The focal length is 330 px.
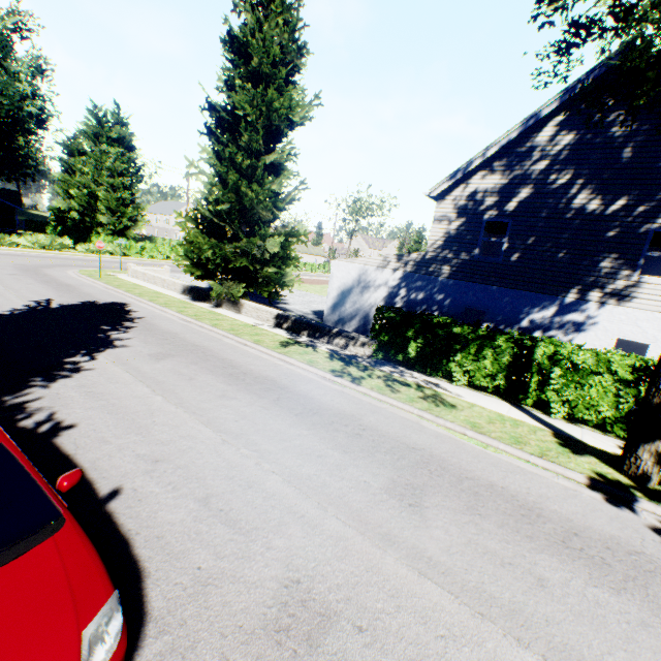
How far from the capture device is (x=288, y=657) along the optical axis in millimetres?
3090

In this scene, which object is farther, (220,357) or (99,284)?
(99,284)

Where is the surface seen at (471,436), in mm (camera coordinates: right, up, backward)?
(3368, -2529, -7895)

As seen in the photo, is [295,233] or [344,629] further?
[295,233]

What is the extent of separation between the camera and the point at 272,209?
17234 millimetres

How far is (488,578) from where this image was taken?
4.22 metres

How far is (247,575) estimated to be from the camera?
3787 millimetres

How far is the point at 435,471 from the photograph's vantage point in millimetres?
6336

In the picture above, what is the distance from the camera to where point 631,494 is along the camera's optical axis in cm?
641

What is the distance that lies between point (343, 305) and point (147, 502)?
13.8 meters

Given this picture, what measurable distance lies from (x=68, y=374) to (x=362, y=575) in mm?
7969

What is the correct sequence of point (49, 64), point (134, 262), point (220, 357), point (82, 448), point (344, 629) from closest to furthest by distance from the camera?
point (344, 629)
point (82, 448)
point (220, 357)
point (134, 262)
point (49, 64)

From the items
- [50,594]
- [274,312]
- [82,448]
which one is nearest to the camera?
[50,594]

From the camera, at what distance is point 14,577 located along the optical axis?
241 centimetres

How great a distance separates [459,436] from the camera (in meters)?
7.90

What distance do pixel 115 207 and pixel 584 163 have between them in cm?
5135

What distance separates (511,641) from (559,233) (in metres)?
12.4

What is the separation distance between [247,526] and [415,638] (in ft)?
7.60

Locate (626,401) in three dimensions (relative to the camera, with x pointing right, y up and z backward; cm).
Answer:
(855, -204, -955)

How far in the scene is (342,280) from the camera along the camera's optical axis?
684 inches

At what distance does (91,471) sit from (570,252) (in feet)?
48.1

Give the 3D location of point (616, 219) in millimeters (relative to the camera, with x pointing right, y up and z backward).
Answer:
(9424, 3664, -10906)
